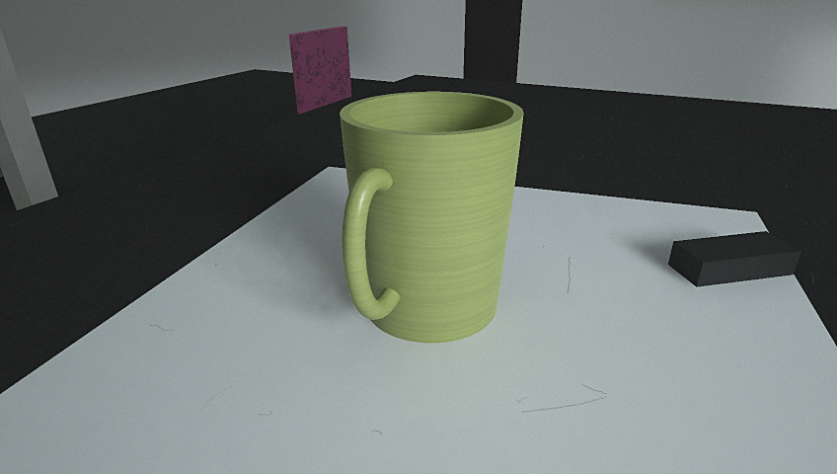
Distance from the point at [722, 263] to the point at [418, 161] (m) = 0.211
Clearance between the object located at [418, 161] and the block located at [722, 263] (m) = 0.123
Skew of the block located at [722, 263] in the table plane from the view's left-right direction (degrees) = 11
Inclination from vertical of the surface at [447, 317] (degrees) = 4
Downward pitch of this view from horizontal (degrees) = 27
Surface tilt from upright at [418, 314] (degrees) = 4
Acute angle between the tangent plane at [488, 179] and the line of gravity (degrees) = 3
